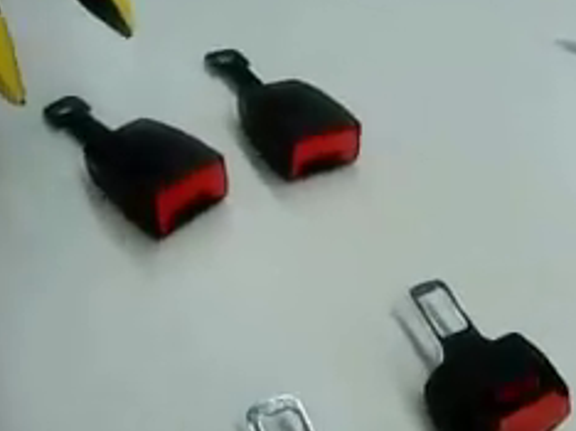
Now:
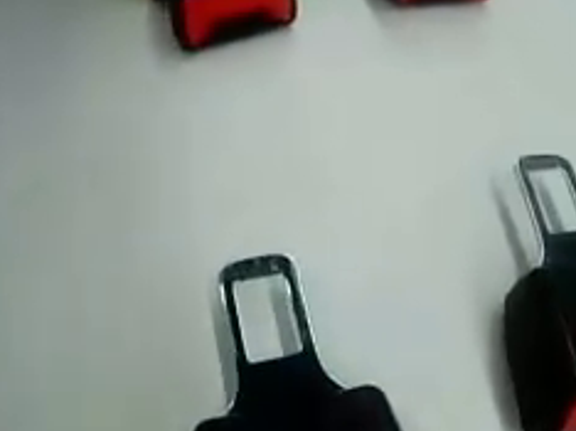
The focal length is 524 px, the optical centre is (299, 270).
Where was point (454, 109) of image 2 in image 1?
[350, 257]
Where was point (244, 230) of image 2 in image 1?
[227, 377]
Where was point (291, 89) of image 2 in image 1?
[226, 264]
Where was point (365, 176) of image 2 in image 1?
[300, 322]
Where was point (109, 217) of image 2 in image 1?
[114, 387]
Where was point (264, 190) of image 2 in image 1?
[230, 347]
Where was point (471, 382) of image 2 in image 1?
out of view
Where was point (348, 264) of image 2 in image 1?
[307, 389]
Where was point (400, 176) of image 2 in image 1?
[324, 317]
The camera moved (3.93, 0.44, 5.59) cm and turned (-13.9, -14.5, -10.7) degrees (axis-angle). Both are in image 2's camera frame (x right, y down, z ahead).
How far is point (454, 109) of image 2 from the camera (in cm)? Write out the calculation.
Same point in image 1: (350, 257)
Lens distortion: too large to triangulate
Depth by eye ≈ 19.4 cm
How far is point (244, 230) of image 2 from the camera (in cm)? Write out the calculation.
Same point in image 1: (227, 377)
Lens distortion: small
Without the rotation = (227, 377) rotated by (13.9, 14.5, 10.7) degrees = (354, 246)
Shift in x = 354 − 244 = 110 px
Pixels from centre = 354 − 299 = 55 px
Depth = (focal length × move right − pixels from centre × move ahead) / shift = (524 × 3.93 − 55 × 5.59) / 110 = (2059.32 − 307.45) / 110 = 1751.87 / 110 = 15.9 cm
